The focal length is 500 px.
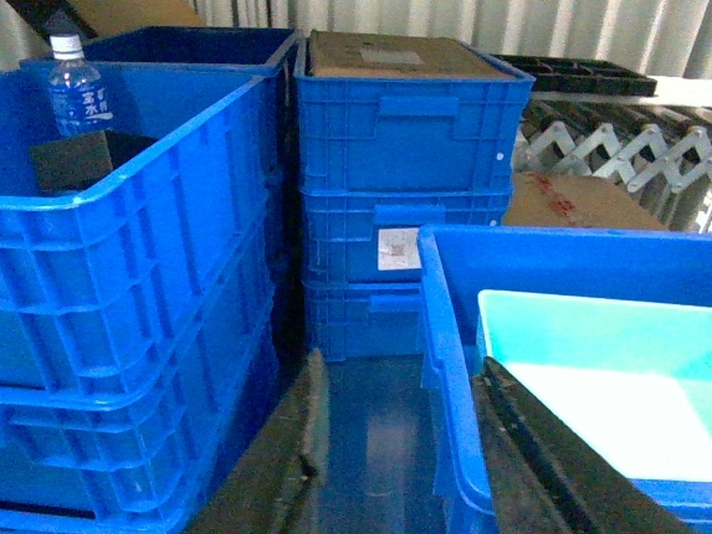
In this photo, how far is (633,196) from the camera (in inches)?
56.37

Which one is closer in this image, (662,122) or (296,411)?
(296,411)

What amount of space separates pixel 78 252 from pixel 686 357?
63.3 centimetres

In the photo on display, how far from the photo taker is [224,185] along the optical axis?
21.18 inches

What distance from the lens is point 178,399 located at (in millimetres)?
452

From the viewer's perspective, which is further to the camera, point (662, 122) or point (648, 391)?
point (662, 122)

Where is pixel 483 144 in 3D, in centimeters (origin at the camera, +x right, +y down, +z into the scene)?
(17.7, -17.0, 70.2)

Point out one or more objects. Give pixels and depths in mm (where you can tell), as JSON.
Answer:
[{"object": "water bottle", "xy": [77, 82]}, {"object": "blue box", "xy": [618, 374], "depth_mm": 607}]

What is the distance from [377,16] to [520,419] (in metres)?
1.766

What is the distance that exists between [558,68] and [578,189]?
1.505ft

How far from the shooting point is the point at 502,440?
0.295ft

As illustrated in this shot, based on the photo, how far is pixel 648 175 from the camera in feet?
4.011

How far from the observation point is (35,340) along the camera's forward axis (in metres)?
0.339

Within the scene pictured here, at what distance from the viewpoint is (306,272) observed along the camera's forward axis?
792 millimetres

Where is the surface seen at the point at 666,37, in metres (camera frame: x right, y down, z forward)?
(1.017, -0.754, 1.651)

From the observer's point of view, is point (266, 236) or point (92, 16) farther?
point (92, 16)

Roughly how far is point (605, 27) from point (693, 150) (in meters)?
0.658

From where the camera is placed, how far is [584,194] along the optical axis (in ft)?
3.555
